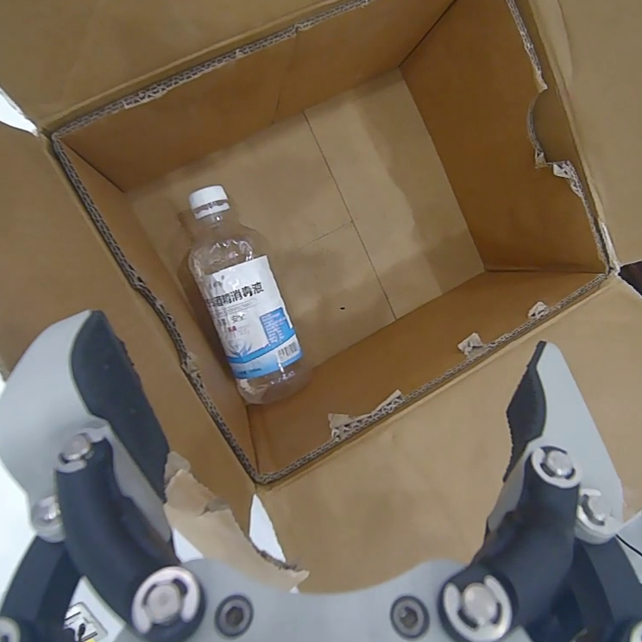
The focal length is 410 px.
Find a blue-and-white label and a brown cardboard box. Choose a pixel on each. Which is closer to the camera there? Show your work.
Blue-and-white label: at (242, 298), depth ≈ 32.6 cm
Brown cardboard box: at (454, 127), depth ≈ 37.3 cm
Comparison: 32.6 < 37.3
Closer: blue-and-white label
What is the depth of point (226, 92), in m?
0.265
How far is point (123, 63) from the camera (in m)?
0.198
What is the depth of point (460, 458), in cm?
24.2
